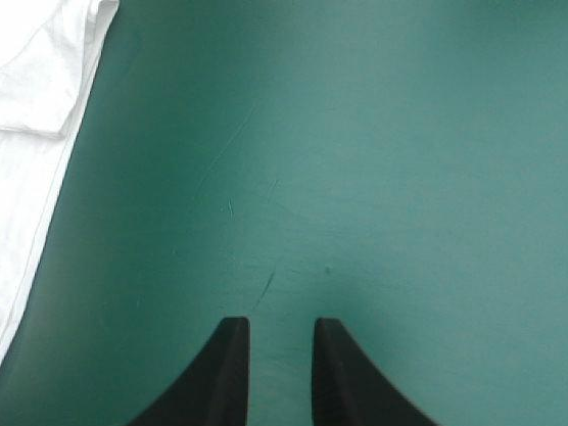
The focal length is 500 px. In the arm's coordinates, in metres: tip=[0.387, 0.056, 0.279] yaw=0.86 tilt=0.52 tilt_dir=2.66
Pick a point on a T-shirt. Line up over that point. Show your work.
T-shirt: pixel (0, 134)
Spot straight below the gripper: (315, 317)
Error right in the picture ≈ -0.223 m
Error up in the picture ≈ 0.123 m
Picture right, in the arm's axes = (cos(yaw), sin(yaw)) = (cos(0.86), sin(0.86)) = (0.652, 0.758)
Picture up, in the arm's axes = (-sin(yaw), cos(yaw)) = (-0.758, 0.652)
Move = error right · picture right + error up · picture up = -0.223 · (0.652, 0.758) + 0.123 · (-0.758, 0.652) = (-0.239, -0.089) m
Goal = tip + move = (0.387, 0.056) + (-0.239, -0.089) = (0.148, -0.033) m
Length of the move = √((-0.239)² + (-0.089)²) = 0.255 m
Lined up before the move (within 0.02 m)? 0.255 ≥ 0.02, so no
